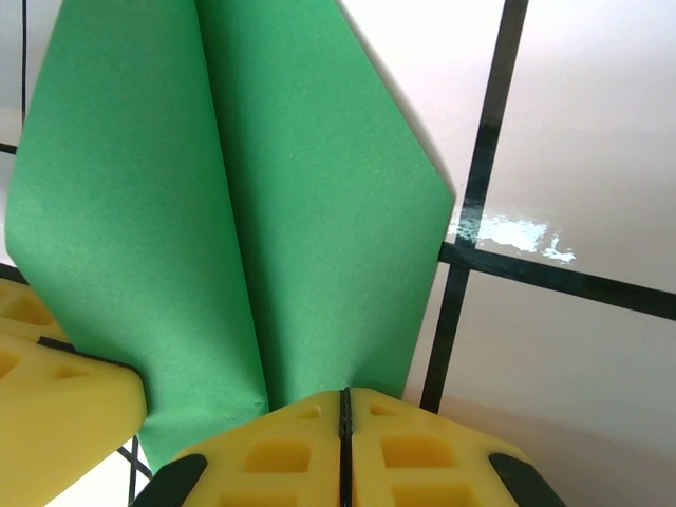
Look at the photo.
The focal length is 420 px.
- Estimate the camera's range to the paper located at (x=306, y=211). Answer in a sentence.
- The paper located at (x=306, y=211) lies at roughly 0.094 m from the camera.
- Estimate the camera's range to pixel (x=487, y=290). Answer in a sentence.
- Pixel (x=487, y=290) lies at roughly 0.077 m from the camera.
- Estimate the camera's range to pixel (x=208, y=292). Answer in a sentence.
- Pixel (x=208, y=292) lies at roughly 0.093 m from the camera.
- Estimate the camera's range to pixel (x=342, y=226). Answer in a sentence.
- Pixel (x=342, y=226) lies at roughly 0.090 m from the camera.
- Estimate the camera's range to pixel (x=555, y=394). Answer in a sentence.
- Pixel (x=555, y=394) lies at roughly 0.072 m from the camera.
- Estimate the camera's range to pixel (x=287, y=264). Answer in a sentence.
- Pixel (x=287, y=264) lies at roughly 0.098 m from the camera.
